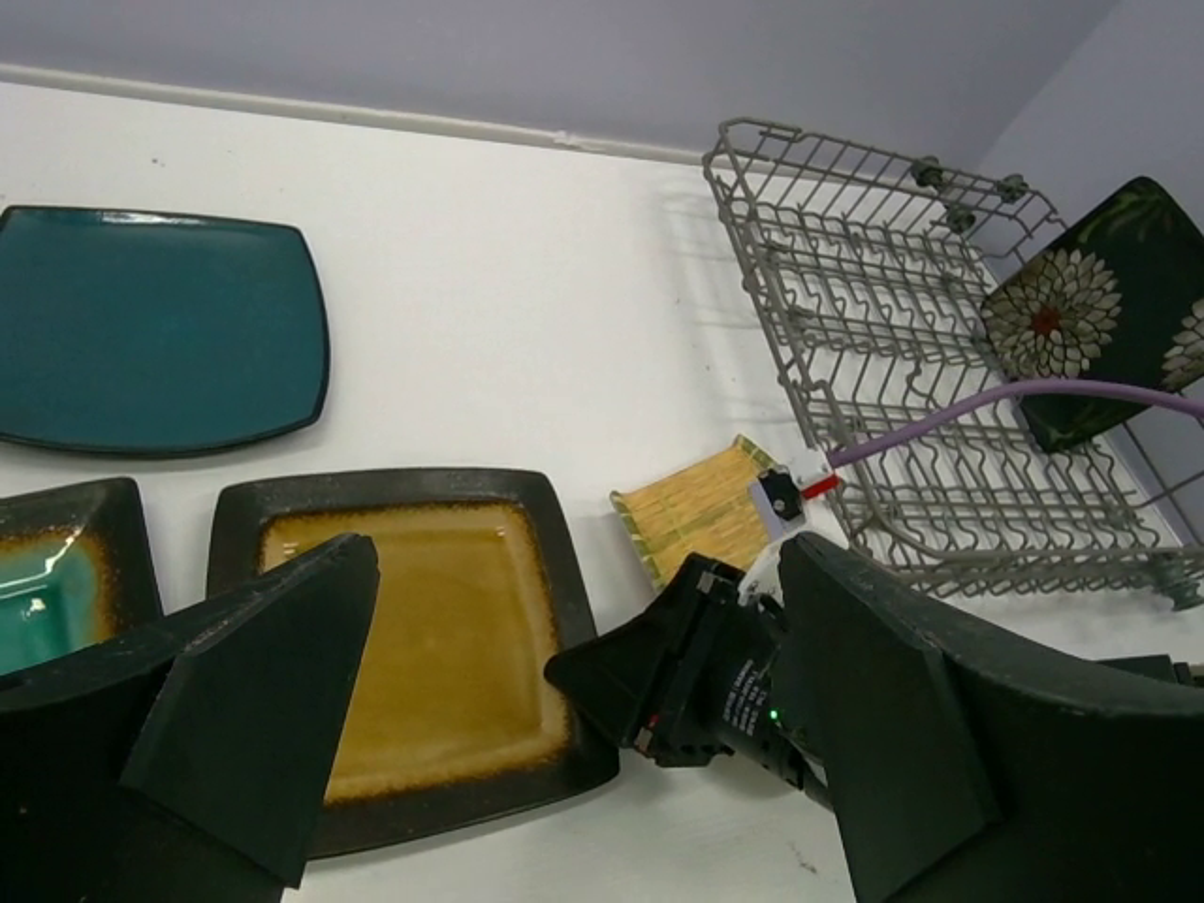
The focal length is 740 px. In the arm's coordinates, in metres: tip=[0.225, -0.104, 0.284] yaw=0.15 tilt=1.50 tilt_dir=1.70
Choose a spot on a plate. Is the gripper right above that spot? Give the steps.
Plate: at (461, 738)
Where the gripper would land: (420, 791)
Offset right in the image ≈ 0.017 m
Offset up in the image ≈ 0.028 m
Image right, in the arm's axes = (cos(yaw), sin(yaw)) = (cos(0.15), sin(0.15)) = (0.989, 0.149)
Image up, in the arm's axes = (-sin(yaw), cos(yaw)) = (-0.149, 0.989)
Move = offset right · image right + offset up · image up = 0.017 · (0.989, 0.149) + 0.028 · (-0.149, 0.989) = (0.013, 0.030) m
Target = tip + move = (0.225, -0.104) + (0.013, 0.030) = (0.238, -0.074) m
Length of the move = √(0.013² + 0.030²) = 0.033 m
Lined up (within 0.02 m)? 0.033 ≥ 0.02, so no
